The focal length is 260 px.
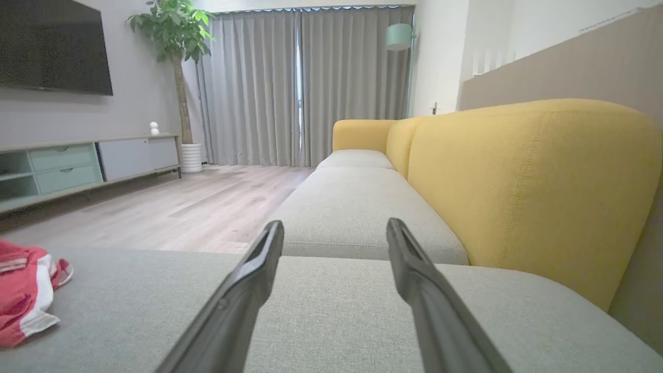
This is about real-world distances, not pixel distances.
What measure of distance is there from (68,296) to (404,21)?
3.92 metres

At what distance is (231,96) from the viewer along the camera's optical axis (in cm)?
358.9

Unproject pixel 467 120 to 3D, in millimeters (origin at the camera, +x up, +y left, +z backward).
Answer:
(274, -427, -797)

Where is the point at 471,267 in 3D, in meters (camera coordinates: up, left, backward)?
(-0.113, -0.264, -0.481)

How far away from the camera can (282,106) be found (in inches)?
140.29

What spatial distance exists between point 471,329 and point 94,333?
39.3 centimetres

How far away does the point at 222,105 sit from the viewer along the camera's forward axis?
363.1cm

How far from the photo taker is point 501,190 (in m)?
0.55

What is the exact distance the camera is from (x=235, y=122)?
3.69 metres

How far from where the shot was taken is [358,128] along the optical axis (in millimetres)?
2716

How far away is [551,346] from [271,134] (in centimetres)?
378.7

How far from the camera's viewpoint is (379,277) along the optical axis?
410mm

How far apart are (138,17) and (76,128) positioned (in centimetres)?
134.1

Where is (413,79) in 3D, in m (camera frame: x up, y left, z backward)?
(1.538, -0.975, -3.032)

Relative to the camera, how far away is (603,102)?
1.607 feet

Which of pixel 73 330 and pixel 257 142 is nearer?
pixel 73 330

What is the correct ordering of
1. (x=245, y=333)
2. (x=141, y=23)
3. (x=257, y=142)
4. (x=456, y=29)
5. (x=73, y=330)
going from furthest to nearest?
(x=257, y=142) > (x=141, y=23) > (x=456, y=29) > (x=73, y=330) > (x=245, y=333)

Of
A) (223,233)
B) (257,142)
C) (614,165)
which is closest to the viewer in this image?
(614,165)

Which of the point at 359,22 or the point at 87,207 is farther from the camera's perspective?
the point at 359,22

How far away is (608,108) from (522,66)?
66.8 cm

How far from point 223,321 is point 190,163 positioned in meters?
3.52

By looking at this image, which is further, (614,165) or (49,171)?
(49,171)

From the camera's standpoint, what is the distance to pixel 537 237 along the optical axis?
525 mm
